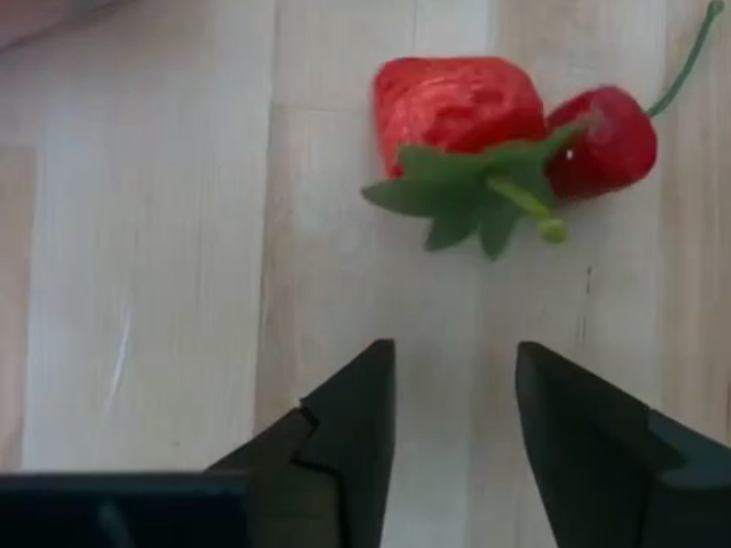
[request] What is the direct line distance between the red strawberry seen at [448, 109] and the small red pepper seen at [603, 142]? (in centimetres) Return JSON.
[reply] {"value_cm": 3.2}
[request] What is the direct line distance between the spot at pixel [698, 112] and the spot at pixel [119, 459]? (in centimetres) Return JSON.
[reply] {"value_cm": 14.9}
[request] What is the direct line distance between the spot at pixel [682, 255] and the spot at pixel [224, 390]? (in centimetres) Return JSON.
[reply] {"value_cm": 10.7}
[request] What is the direct line distance between the spot at pixel [427, 486] and the spot at pixel [654, 275]? (in centimetres) Return JSON.
[reply] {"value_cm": 7.1}
[request] Find the distance between the small red pepper seen at [603, 142] and the camera. (in centimetres) Return JSON.
[reply] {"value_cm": 9.8}
[request] Of the red strawberry seen at [448, 109] and the spot at pixel [140, 423], which lies nearer to the camera? Return JSON.
[reply] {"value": "red strawberry seen at [448, 109]"}
[request] If I'm looking through this camera, how far away is the spot at pixel [682, 255]? (in centimetres) Return JSON.
[reply] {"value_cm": 12.0}
